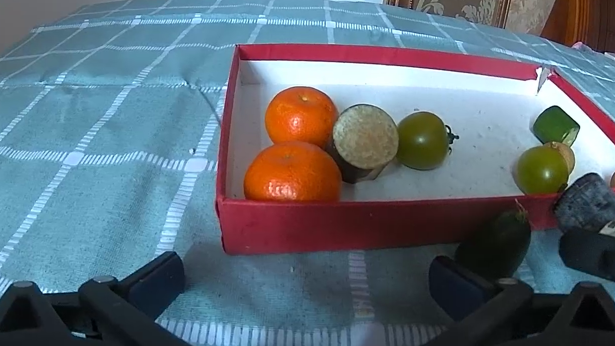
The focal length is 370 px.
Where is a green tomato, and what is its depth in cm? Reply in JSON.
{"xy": [423, 140], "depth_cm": 20.6}
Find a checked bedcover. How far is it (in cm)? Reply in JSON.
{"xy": [67, 131], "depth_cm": 23.5}
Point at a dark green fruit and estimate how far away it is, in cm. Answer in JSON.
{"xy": [494, 247], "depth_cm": 14.3}
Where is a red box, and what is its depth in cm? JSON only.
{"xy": [367, 224], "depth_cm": 15.7}
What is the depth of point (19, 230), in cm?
15.8
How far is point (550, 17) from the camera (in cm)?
95.9
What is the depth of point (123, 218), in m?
0.175
